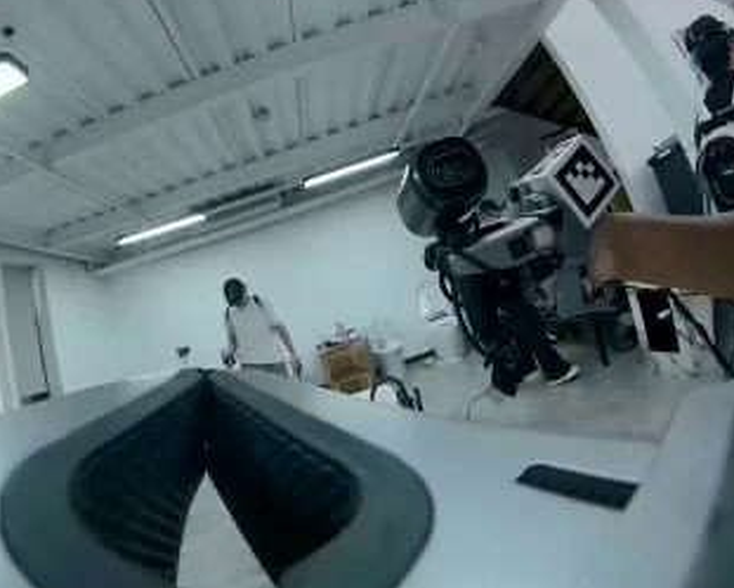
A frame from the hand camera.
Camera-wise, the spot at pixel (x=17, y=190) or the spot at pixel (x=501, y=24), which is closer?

The spot at pixel (x=17, y=190)

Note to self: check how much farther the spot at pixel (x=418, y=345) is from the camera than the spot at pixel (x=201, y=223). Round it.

Approximately 107 cm

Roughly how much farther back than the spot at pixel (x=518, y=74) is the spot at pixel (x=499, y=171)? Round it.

Approximately 114 cm

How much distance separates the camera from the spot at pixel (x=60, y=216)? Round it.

Approximately 286 cm

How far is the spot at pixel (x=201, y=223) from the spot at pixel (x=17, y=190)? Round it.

Approximately 235 cm

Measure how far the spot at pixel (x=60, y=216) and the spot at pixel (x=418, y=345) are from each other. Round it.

Approximately 485 cm

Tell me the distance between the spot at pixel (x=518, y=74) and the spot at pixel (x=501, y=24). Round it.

Approximately 137 cm

